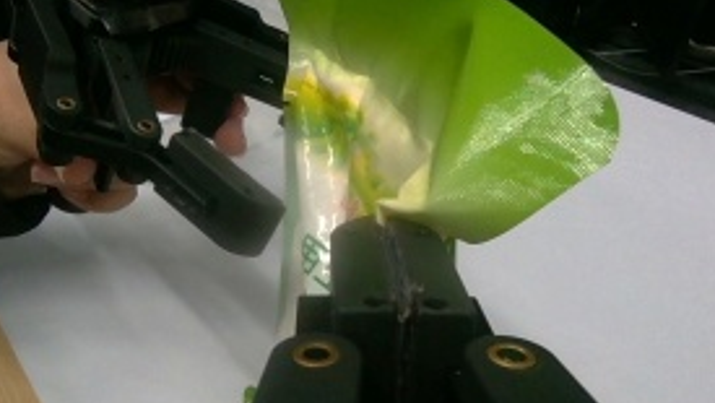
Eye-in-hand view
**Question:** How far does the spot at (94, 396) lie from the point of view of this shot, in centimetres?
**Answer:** 26.4 centimetres

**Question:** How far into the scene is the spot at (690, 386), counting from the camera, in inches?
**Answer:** 11.0 inches

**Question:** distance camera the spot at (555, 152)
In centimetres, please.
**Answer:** 11.2 centimetres

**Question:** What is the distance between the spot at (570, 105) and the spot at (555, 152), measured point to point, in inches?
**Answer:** 0.4 inches

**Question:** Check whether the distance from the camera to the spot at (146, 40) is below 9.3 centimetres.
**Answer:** no

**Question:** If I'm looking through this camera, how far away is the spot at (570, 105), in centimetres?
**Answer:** 11.5 centimetres

